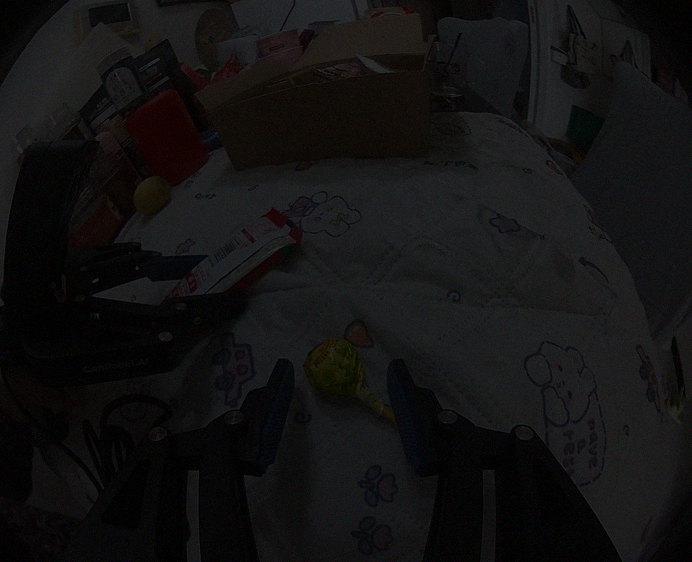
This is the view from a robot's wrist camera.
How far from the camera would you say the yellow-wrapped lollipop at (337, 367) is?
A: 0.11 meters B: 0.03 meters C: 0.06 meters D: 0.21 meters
A

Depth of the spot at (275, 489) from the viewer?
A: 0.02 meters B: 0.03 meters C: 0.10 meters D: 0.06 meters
C

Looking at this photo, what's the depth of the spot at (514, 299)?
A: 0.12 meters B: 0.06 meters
A

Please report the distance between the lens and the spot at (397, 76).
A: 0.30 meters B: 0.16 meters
B

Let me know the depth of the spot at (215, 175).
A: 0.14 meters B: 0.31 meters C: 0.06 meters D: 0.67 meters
B

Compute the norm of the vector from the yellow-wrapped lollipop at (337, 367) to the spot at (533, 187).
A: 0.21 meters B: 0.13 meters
A

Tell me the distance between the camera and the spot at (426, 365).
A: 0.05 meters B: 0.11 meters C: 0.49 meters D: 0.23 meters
B

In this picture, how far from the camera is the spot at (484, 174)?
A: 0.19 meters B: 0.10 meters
A

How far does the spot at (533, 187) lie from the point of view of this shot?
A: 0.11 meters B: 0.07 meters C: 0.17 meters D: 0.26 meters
C

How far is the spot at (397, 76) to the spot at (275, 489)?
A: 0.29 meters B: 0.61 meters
A

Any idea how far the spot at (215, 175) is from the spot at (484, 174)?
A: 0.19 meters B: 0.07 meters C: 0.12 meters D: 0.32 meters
D

